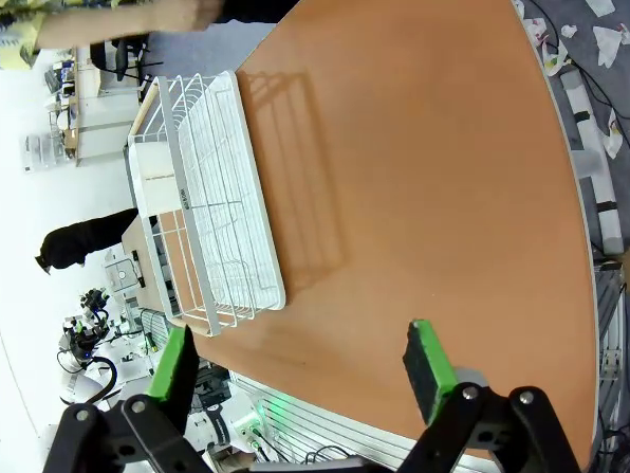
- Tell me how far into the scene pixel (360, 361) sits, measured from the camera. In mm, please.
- roughly 512mm
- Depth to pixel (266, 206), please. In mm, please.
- roughly 629mm
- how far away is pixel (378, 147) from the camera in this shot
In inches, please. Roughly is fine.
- roughly 17in
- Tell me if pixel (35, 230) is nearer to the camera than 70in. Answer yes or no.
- no
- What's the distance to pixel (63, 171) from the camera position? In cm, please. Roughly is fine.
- roughly 411cm
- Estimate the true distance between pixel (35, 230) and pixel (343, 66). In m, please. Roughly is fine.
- roughly 4.91m
